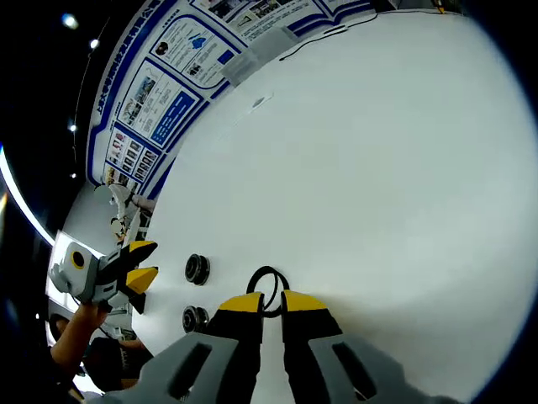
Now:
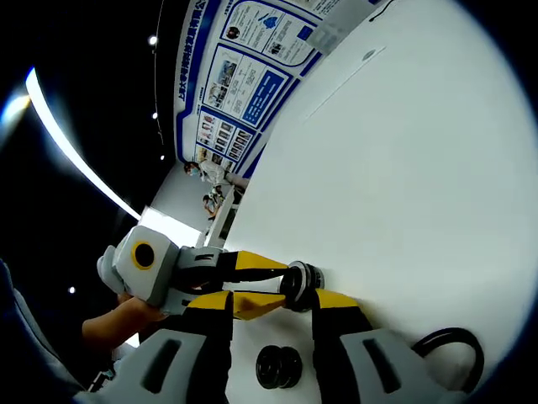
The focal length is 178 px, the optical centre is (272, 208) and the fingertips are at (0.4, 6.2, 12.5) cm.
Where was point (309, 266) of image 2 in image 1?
[202, 257]
